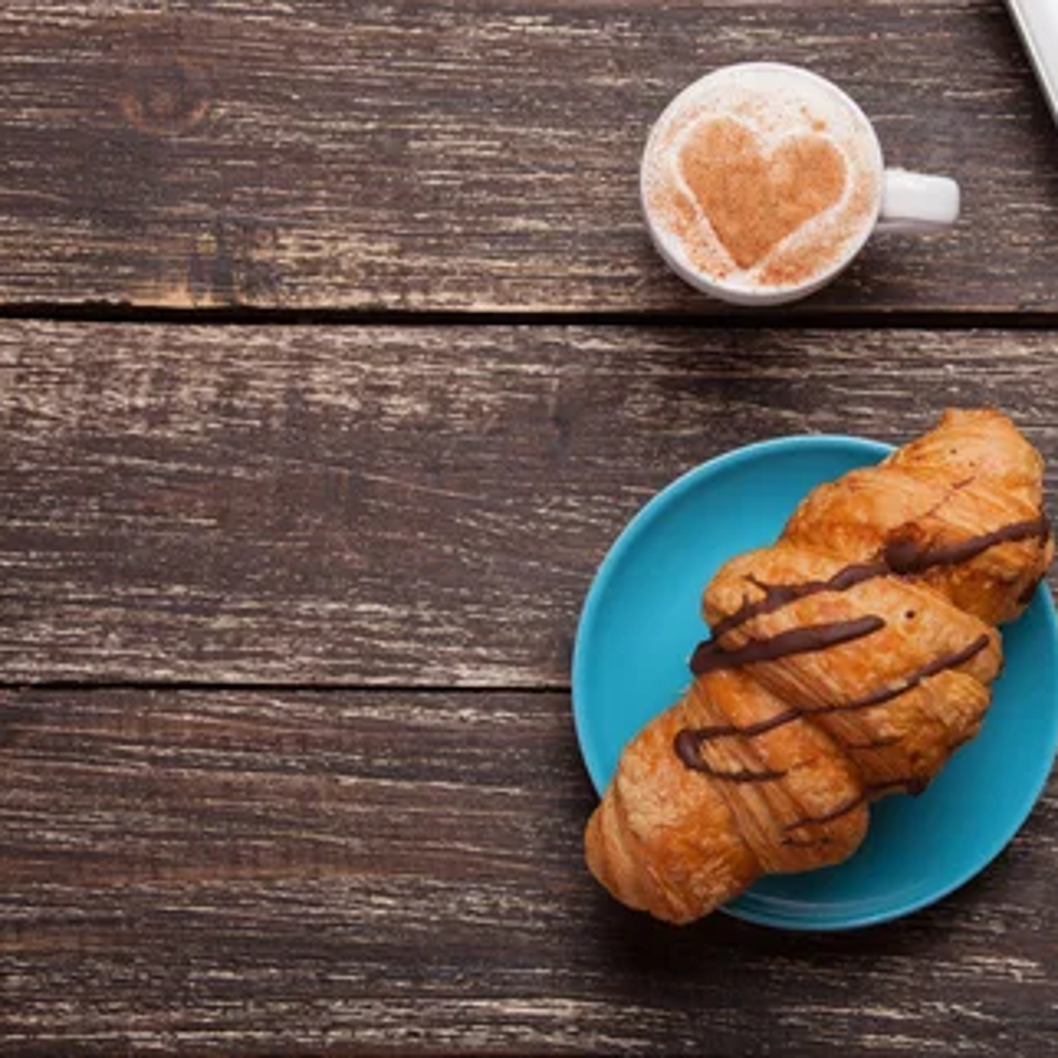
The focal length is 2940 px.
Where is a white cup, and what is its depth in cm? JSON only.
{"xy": [777, 133], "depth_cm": 80.8}
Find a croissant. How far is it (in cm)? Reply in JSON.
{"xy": [829, 675], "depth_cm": 75.6}
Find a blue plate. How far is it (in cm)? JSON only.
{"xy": [668, 635], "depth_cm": 81.7}
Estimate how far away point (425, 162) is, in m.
0.837
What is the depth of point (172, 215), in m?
0.836
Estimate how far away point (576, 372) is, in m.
0.837
